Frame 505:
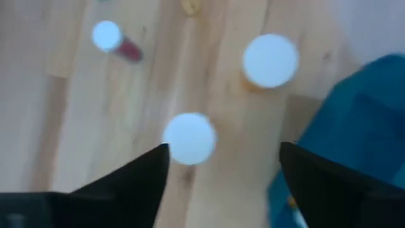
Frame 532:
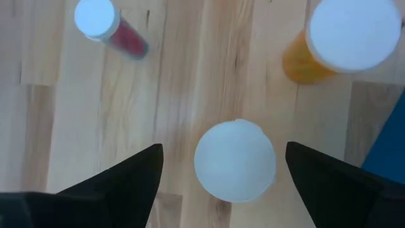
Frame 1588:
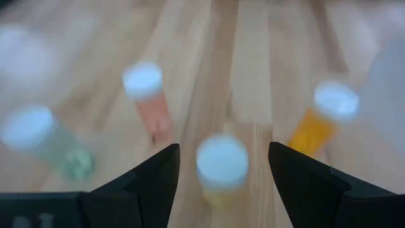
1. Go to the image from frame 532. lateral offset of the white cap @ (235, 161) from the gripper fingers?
0.007 metres right
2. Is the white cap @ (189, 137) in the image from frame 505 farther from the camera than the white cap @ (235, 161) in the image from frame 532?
Yes
